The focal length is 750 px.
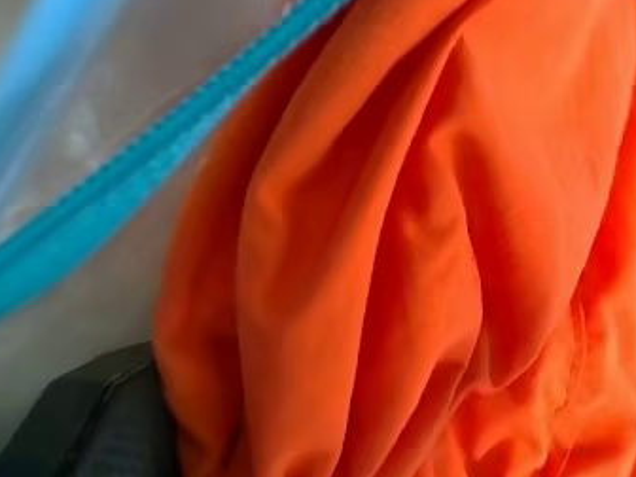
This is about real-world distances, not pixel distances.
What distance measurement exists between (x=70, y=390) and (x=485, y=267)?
0.05 meters

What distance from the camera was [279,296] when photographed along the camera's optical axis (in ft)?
0.26

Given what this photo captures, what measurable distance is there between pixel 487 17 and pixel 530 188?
0.02m

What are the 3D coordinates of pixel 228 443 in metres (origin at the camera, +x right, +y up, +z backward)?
(-0.010, -0.023, -0.086)

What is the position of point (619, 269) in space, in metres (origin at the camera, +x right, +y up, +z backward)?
(0.047, -0.005, -0.112)

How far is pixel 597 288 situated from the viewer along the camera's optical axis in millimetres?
111

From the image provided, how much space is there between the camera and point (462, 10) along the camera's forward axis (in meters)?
0.08

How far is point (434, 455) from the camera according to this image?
93 millimetres

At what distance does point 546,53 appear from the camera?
90mm

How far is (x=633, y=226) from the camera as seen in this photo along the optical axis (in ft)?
0.38

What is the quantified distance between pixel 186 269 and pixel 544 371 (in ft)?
0.17

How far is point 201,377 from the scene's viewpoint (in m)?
0.08

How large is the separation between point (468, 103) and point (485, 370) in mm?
34

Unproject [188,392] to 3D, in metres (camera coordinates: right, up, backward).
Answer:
(-0.014, -0.017, -0.084)

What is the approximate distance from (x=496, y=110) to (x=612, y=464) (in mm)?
58

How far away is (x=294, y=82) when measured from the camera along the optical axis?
0.08 meters

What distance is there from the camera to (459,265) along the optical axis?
0.279 feet

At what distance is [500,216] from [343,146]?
2.2cm
